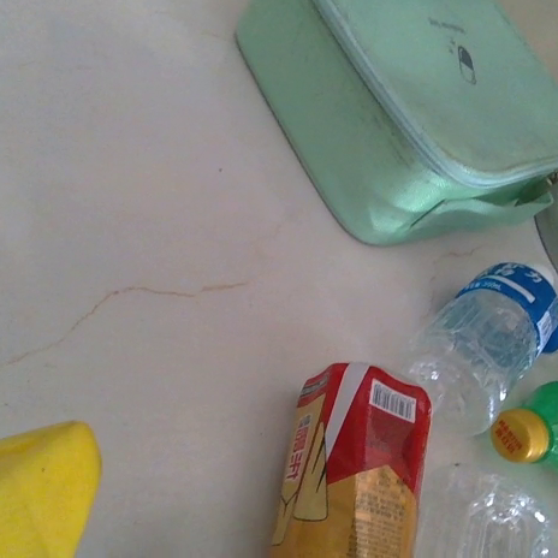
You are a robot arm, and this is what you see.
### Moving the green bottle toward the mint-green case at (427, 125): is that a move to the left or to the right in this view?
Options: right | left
left

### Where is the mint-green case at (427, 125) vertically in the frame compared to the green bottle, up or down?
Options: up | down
up

